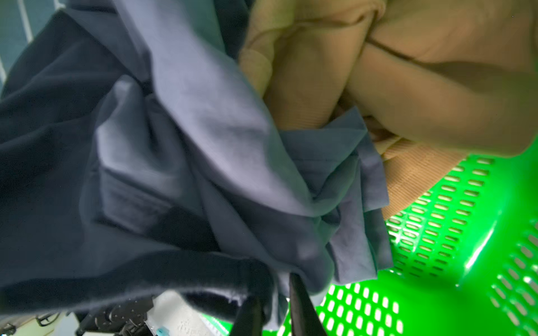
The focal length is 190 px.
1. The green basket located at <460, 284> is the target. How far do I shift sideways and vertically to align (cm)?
right by 13.3, down by 3.7
